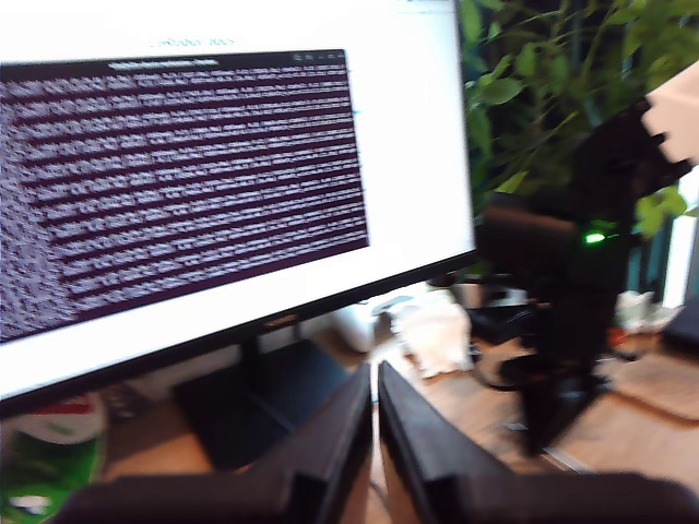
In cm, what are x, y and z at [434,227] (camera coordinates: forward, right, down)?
(58.6, 8.6, -5.3)

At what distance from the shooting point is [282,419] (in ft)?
1.721

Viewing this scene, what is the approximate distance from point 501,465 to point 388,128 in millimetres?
485

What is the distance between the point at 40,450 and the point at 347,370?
1.070 ft

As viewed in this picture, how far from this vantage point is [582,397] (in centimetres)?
41.9

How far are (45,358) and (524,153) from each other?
59.1 cm

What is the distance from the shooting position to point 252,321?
18.87 inches

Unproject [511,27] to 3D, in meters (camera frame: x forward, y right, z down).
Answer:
(0.729, 0.220, -0.359)

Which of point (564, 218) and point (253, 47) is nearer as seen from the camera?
point (564, 218)

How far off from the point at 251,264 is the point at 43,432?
26.8 cm

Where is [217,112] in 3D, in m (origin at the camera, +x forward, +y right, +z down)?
(0.434, -0.126, -0.140)

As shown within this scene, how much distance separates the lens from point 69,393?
40.6cm

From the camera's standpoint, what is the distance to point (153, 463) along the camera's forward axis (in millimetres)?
486

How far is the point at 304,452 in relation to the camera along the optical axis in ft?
0.282

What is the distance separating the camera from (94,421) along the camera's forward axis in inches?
18.24

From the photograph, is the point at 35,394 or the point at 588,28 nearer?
the point at 35,394

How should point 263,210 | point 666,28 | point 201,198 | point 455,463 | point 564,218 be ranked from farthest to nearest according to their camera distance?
point 666,28 > point 263,210 > point 201,198 > point 564,218 > point 455,463

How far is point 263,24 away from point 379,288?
0.286 metres

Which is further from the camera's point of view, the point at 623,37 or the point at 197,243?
the point at 623,37

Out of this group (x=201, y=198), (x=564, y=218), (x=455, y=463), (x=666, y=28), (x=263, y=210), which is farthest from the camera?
(x=666, y=28)

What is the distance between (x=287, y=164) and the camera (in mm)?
475

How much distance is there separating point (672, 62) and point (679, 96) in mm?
393

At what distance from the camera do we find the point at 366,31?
502 mm
